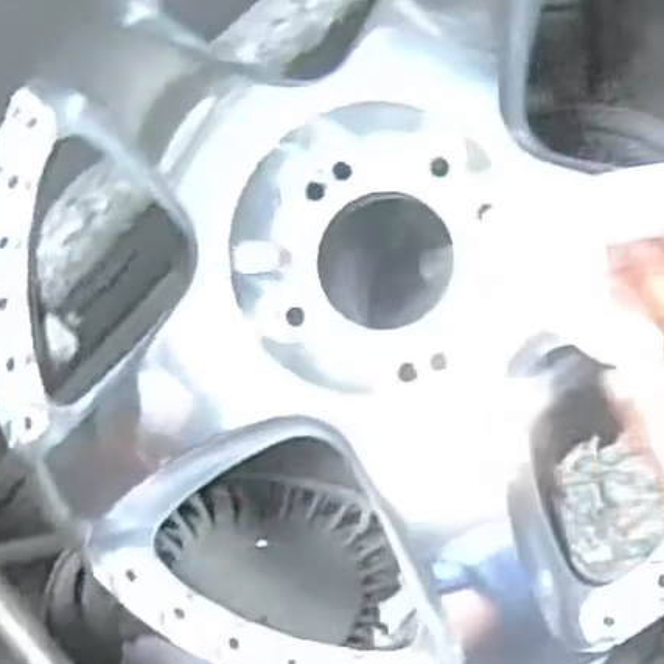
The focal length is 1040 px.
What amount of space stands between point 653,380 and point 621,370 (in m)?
0.018

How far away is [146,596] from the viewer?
54.8cm

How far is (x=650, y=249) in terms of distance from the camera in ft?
1.479

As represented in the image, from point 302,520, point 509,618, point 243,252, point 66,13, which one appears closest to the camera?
point 243,252

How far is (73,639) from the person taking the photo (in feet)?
3.127

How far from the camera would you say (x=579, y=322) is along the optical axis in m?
0.449

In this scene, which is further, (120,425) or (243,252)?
(120,425)

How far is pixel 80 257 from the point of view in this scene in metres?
0.598

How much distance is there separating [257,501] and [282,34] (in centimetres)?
46.5

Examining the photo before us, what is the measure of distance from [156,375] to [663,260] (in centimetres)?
30.6

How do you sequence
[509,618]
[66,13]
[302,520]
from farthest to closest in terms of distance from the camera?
[302,520], [66,13], [509,618]

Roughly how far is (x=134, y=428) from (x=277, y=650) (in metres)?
0.165

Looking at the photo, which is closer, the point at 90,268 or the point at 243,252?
the point at 243,252

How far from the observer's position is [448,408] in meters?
0.541

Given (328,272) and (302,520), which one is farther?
(302,520)

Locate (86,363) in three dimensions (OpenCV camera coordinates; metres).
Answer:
(-0.135, 0.018, 0.600)

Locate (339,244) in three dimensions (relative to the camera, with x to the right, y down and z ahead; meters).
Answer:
(0.005, -0.044, 0.536)

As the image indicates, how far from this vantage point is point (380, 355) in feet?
1.771

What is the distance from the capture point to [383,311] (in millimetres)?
539

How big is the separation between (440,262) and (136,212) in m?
0.176

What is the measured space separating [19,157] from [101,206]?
48 mm

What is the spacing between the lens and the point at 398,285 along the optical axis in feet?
1.754

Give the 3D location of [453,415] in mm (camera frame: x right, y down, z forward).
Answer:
(64, 44, 542)
